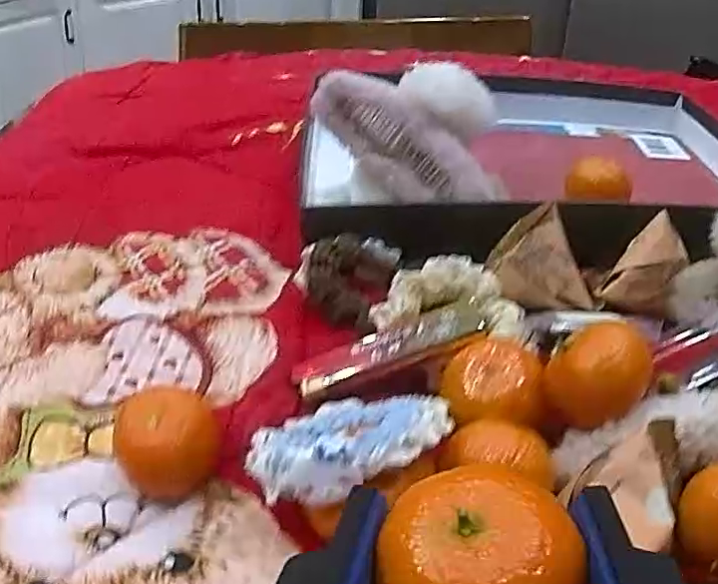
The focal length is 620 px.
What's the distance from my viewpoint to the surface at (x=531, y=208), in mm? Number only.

284

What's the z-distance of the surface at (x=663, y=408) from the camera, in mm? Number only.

180

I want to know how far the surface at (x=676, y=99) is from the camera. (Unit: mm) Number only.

458

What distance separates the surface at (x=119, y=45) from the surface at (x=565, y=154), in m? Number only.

1.687

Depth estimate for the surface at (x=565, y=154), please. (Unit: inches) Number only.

16.1

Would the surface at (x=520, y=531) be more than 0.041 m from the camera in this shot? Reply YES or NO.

YES

